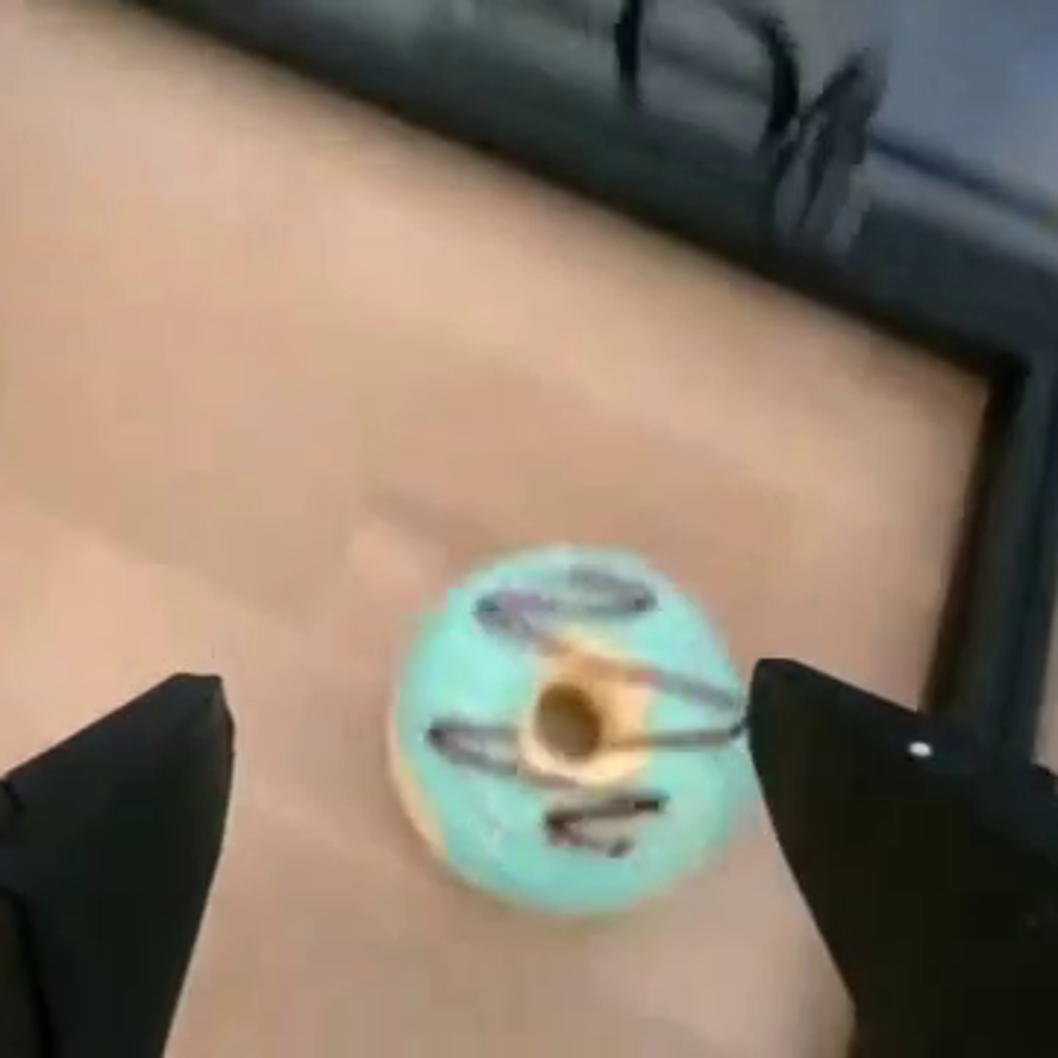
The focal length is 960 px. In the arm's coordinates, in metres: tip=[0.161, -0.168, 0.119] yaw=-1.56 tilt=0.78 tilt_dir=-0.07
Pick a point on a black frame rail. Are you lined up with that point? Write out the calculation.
Black frame rail: pixel (1050, 442)
Spot straight below the gripper: (410, 821)
Error right in the picture: about 0.177 m
Error up in the picture: about 0.102 m
Picture right, in the arm's axes = (cos(yaw), sin(yaw)) = (cos(-1.56), sin(-1.56)) = (0.011, -1.000)
Picture up, in the arm's axes = (-sin(yaw), cos(yaw)) = (1.000, 0.011)
Move = error right * picture right + error up * picture up = 0.177 * (0.011, -1.000) + 0.102 * (1.000, 0.011) = (0.104, -0.176) m
Target = tip + move = (0.161, -0.168) + (0.104, -0.176) = (0.265, -0.344) m
Length of the move = sqrt(0.104^2 + (-0.176)^2) = 0.204 m
Lined up (within 0.02 m)? 0.204 >= 0.02, so no
